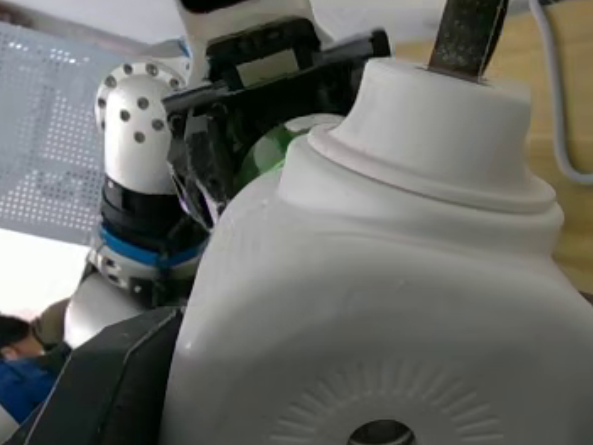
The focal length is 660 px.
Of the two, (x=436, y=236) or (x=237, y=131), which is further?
(x=237, y=131)

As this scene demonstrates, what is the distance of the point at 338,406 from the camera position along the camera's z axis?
0.253 feet

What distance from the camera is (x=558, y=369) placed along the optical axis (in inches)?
2.91

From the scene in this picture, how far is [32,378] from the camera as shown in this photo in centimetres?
37.3

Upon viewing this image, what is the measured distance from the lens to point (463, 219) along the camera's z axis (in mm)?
75

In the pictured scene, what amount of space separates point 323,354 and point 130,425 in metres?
0.023

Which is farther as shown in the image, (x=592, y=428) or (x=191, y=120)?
(x=191, y=120)

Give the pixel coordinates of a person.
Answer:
(10,340)

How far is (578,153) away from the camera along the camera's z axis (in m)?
0.431

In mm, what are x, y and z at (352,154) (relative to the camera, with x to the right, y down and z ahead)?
(7, -8, 79)

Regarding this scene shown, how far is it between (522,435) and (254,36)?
0.177 meters

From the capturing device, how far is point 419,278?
0.071 meters

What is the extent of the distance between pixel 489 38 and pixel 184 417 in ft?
0.195

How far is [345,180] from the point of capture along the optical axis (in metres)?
0.077

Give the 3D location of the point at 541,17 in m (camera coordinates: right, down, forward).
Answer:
(0.180, -0.150, 0.487)

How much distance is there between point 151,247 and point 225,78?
0.158m

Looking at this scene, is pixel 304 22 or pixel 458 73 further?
pixel 304 22

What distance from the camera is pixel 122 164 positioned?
335mm
